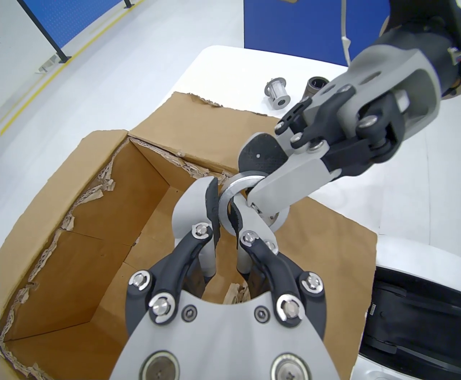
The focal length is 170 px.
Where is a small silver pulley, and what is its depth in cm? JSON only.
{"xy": [277, 92], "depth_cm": 41.8}
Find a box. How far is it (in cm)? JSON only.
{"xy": [89, 222], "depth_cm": 23.3}
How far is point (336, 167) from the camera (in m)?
0.088
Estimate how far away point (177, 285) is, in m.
0.070
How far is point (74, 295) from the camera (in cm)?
24.2
